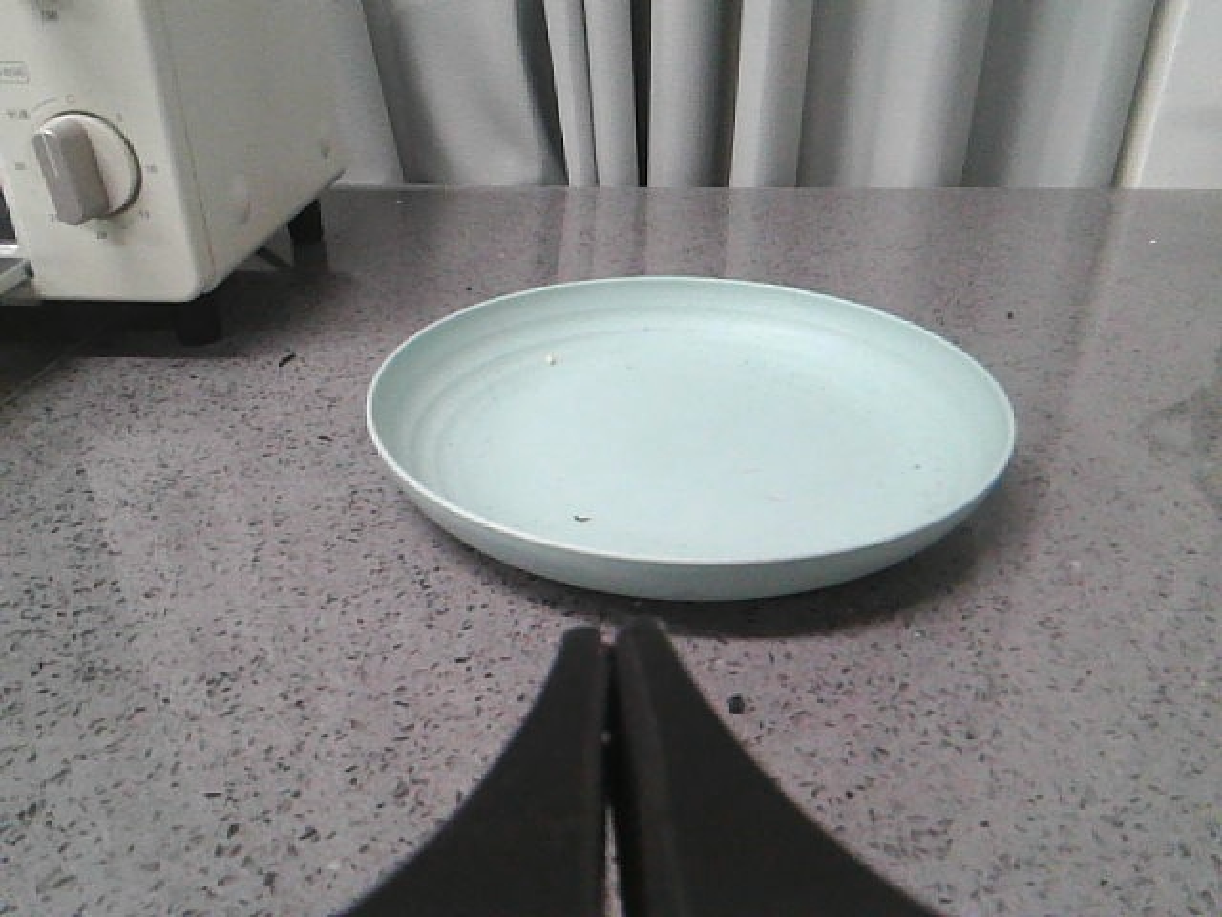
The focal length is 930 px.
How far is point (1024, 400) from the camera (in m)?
0.35
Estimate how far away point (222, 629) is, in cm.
23.6
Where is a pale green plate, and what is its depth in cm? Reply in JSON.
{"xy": [655, 438], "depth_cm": 31.6}
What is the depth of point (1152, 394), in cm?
35.4
